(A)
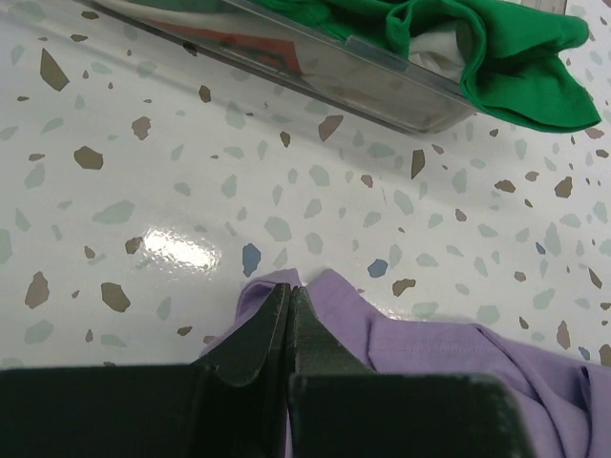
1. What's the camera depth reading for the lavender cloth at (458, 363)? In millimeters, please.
236
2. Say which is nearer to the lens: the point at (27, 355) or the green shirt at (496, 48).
green shirt at (496, 48)
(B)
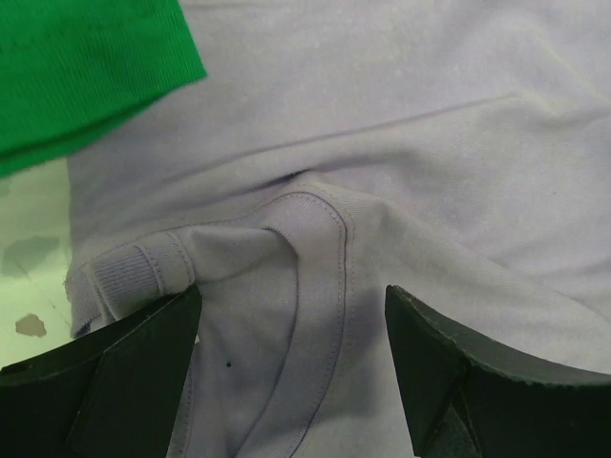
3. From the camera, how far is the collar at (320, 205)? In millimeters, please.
158
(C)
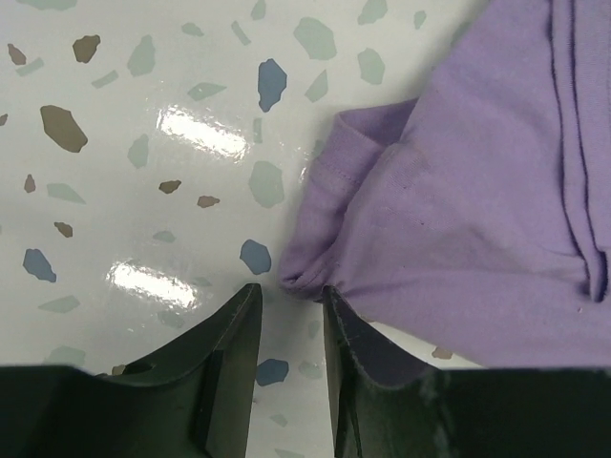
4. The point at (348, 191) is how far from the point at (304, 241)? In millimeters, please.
29
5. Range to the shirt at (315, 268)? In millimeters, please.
162
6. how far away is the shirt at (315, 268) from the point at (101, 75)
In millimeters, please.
117
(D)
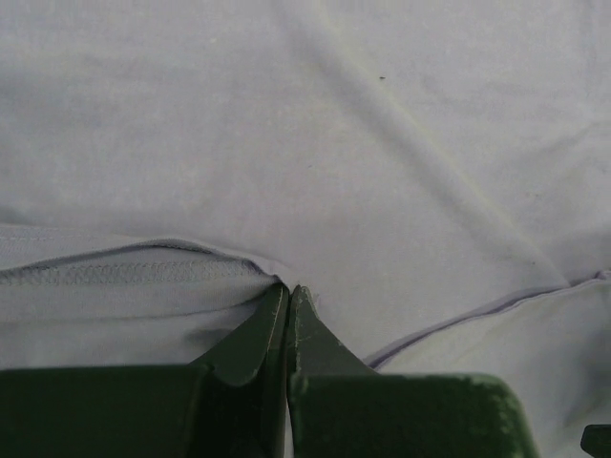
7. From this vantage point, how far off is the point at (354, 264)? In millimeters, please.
177
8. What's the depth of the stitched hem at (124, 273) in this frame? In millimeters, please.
136
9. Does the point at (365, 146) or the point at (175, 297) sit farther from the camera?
point at (365, 146)
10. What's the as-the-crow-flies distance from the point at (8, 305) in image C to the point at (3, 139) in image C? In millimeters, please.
66
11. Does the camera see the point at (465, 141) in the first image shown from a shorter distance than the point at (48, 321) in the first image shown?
no
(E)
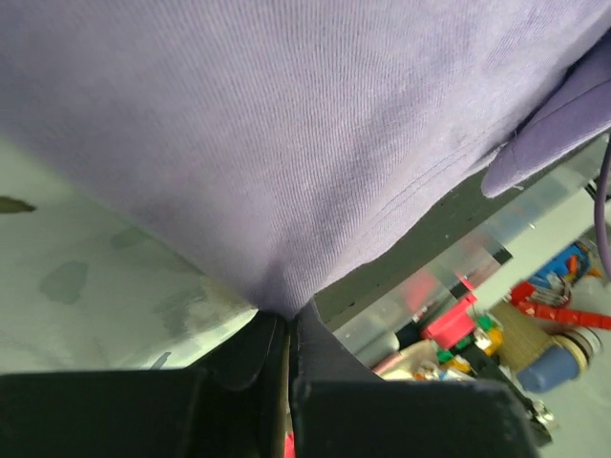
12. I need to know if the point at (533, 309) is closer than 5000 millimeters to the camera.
yes
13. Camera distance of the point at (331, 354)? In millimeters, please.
81
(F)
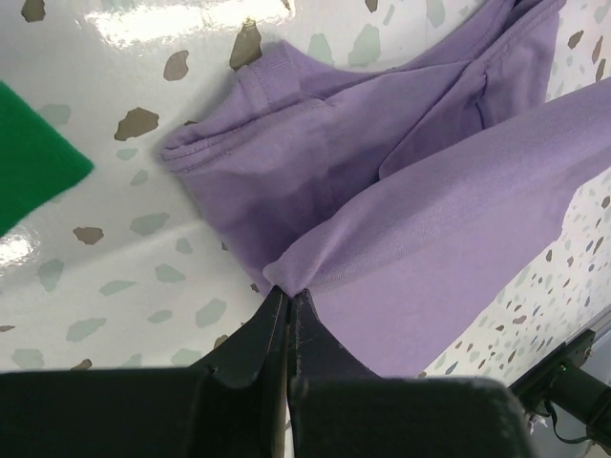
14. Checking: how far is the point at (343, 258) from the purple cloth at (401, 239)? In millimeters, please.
25
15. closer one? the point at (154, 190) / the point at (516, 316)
point at (154, 190)
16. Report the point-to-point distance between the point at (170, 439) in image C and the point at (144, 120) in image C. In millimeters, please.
131
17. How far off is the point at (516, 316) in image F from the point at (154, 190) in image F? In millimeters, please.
419
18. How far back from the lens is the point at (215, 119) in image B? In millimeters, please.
162
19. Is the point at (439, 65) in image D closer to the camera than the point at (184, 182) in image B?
no
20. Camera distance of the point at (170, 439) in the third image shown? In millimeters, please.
56
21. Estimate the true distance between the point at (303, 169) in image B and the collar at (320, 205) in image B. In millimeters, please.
20
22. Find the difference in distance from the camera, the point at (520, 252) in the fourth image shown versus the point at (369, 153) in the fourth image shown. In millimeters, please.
38
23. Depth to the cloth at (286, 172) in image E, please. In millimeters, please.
84
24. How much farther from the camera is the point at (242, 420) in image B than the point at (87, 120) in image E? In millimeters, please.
108
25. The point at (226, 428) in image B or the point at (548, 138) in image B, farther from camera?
point at (548, 138) in image B
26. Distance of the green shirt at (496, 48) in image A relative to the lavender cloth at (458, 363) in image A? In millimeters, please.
182
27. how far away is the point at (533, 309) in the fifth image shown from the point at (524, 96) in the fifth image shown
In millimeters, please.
2459
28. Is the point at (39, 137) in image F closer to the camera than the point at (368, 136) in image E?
yes
